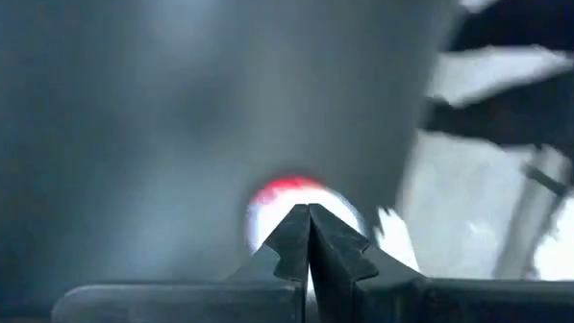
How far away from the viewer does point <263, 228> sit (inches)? 10.5 in
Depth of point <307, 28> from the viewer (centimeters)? 24.4 cm
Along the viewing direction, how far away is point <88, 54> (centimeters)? 20.5 cm
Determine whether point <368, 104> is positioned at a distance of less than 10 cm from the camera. no
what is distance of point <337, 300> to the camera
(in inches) 2.7 in
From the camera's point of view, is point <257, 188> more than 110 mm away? yes
